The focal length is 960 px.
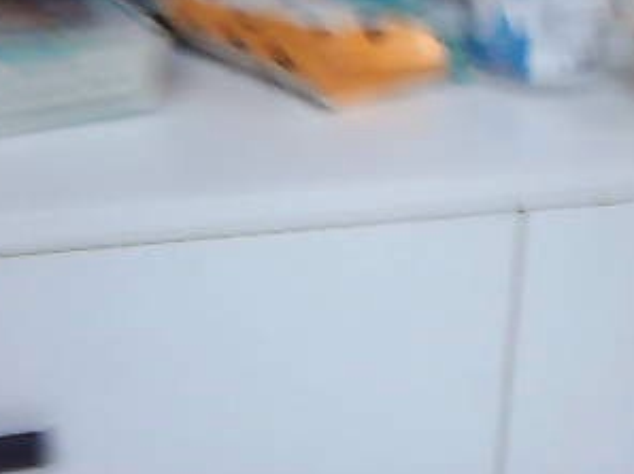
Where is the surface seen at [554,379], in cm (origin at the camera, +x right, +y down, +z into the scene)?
(12.5, 7.5, 50.6)

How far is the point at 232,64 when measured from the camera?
0.572 m

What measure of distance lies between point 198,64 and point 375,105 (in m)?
0.119

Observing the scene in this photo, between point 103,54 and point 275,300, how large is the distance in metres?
0.146

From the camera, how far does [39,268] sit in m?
0.419

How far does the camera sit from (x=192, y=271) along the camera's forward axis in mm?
433

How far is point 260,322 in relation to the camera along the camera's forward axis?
0.453 m

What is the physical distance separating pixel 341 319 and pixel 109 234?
117mm

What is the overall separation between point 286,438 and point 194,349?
7.2cm

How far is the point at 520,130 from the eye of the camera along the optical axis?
0.489m

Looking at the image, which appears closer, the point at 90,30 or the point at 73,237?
the point at 73,237

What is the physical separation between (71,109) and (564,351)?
27.7 cm

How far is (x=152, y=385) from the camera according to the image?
1.501ft

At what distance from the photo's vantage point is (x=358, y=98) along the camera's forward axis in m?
0.513

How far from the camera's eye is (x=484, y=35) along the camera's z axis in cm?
53.3

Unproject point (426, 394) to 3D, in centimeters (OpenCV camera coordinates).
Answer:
(5.6, 8.0, 49.3)

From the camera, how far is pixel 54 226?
406mm

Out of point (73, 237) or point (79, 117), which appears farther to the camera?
point (79, 117)

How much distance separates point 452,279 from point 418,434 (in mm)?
92

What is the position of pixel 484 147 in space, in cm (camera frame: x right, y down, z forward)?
(8.2, -4.4, 46.9)
